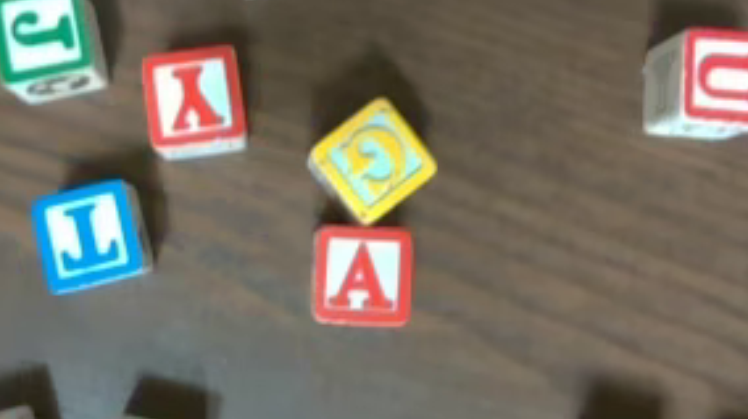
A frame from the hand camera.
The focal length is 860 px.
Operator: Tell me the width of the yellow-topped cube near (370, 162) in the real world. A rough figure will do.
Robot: Maybe 3 centimetres.
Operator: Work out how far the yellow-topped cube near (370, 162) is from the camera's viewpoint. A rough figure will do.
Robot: Its depth is about 27 centimetres.
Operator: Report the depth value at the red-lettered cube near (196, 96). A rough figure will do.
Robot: Roughly 27 centimetres from the viewpoint.
